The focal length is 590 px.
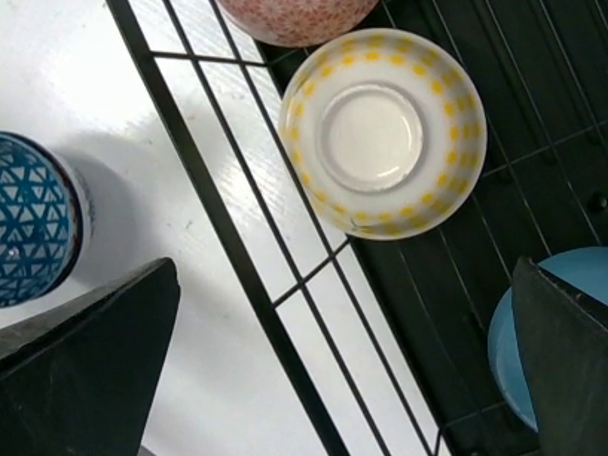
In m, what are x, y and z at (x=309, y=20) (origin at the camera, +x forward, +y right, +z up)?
(0.309, 0.003, 0.111)

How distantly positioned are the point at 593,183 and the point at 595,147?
2.2 centimetres

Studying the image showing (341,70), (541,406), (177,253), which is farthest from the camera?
(177,253)

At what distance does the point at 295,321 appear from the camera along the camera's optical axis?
1.441 feet

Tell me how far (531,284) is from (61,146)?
41.8 centimetres

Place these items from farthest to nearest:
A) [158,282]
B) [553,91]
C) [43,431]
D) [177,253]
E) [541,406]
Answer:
[177,253]
[553,91]
[158,282]
[541,406]
[43,431]

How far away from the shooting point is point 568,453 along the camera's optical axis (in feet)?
0.342

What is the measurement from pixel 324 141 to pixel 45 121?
0.883 ft

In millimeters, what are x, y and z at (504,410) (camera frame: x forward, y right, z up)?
(373, 131, -119)

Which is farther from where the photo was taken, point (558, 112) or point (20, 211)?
point (20, 211)

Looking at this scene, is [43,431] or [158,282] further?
[158,282]

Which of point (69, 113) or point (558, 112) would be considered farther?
point (69, 113)

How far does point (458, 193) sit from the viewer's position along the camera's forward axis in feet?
1.036

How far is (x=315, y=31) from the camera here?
1.049 ft

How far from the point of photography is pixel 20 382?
0.089 metres

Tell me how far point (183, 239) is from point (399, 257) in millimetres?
170

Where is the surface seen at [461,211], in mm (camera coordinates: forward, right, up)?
(363, 100, 10)

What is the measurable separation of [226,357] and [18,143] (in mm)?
210

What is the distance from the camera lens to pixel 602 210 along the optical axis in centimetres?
34.1

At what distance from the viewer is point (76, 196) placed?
0.413 metres

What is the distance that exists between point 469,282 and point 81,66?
32.3cm

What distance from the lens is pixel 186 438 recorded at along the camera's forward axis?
0.485m

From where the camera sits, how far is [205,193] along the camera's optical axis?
242mm
